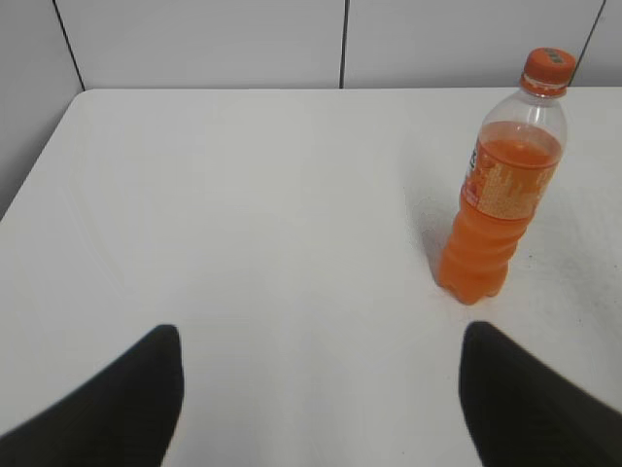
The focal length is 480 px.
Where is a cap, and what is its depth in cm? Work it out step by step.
Pixel: (549, 67)
Edge pixels: (540, 94), (555, 48)
Apparent span = sqrt((555 - 540)**2 + (94 - 48)**2) = 48 px
Actual span ~ 3.1 cm
Distance = focal length * actual span / apparent span = 480 * 3.1 / 48 = 31.0 cm
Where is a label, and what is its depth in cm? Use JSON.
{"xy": [503, 190], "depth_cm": 36.2}
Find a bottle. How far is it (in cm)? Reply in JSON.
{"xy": [521, 138], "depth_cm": 34.1}
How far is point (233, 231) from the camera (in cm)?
52.6
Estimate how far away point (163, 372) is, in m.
0.10
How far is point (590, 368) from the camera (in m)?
0.41
